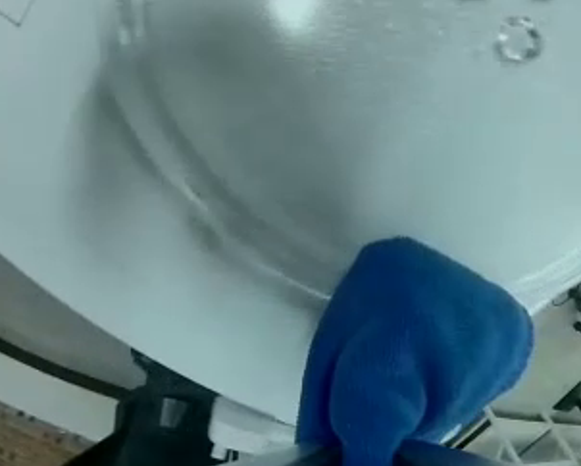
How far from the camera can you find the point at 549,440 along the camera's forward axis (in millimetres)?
1477

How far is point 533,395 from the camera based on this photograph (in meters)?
1.486

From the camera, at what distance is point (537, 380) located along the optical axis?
1439 millimetres

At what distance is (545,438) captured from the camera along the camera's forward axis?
1.471 m

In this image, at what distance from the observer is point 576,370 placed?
139.5 cm

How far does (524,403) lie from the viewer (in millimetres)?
1519
